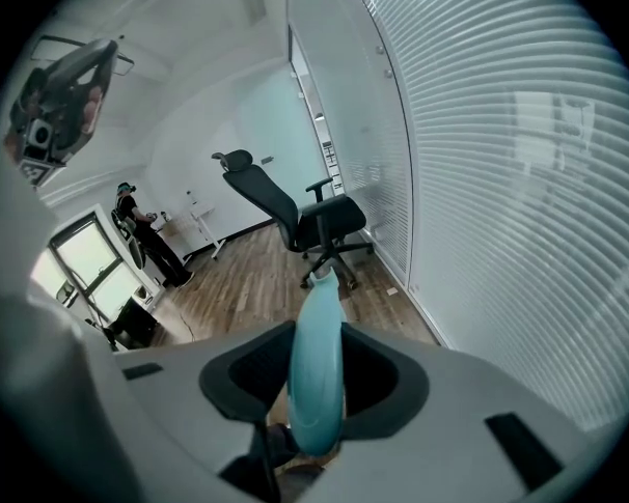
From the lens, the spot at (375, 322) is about 32.1 inches away.
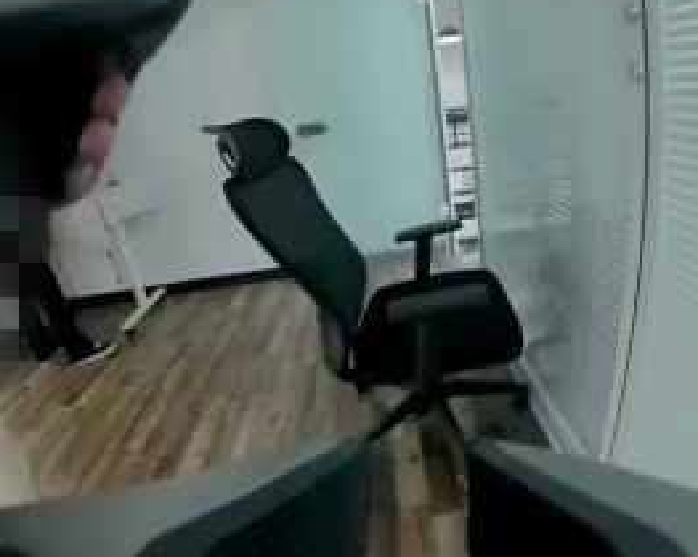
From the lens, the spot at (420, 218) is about 105.1 inches away.
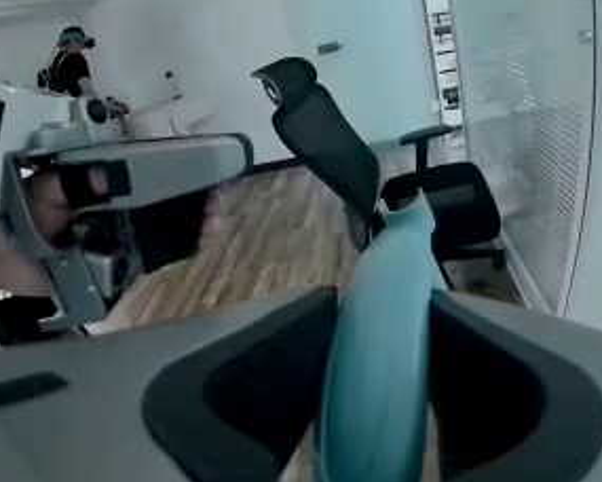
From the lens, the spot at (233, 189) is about 118.8 inches away.
